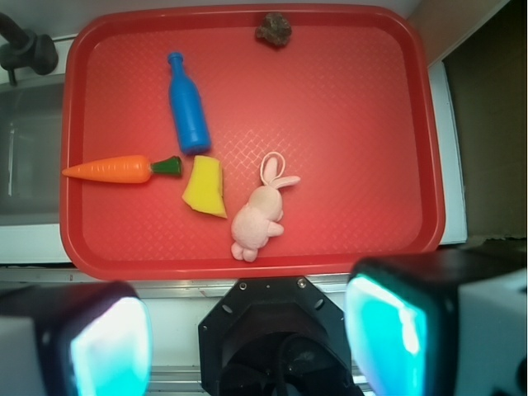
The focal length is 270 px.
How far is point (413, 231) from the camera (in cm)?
29.8
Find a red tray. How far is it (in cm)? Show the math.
Location: (396, 124)
Edges: (62, 149), (436, 132)
Apparent size = sqrt((436 - 62)**2 + (149 - 132)**2) = 374 px
Physical size ~ 41.3 cm
Distance from the camera = focal length * physical size / apparent size = 270 * 41.3 / 374 = 29.8 cm
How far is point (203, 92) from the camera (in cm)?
30.6
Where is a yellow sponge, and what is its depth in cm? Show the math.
Location: (207, 188)
Edges: (203, 213), (216, 159)
Apparent size = sqrt((216 - 203)**2 + (213 - 159)**2) = 56 px
Physical size ~ 5.6 cm
Distance from the camera = focal length * physical size / apparent size = 270 * 5.6 / 56 = 27.0 cm
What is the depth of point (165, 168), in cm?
28.5
